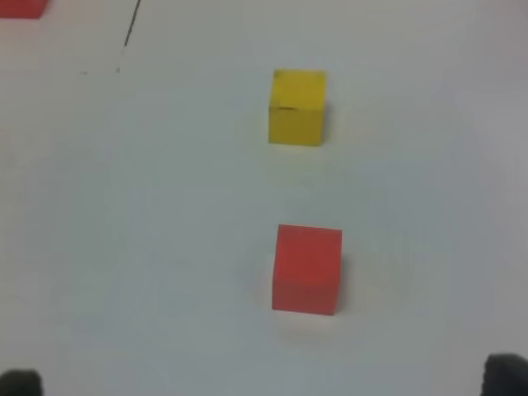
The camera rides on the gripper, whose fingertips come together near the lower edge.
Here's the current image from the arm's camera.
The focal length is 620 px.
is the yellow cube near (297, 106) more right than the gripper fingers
yes
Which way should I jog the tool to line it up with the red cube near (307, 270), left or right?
right
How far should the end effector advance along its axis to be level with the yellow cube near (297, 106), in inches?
13.8
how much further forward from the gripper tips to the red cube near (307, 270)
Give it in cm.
23.3
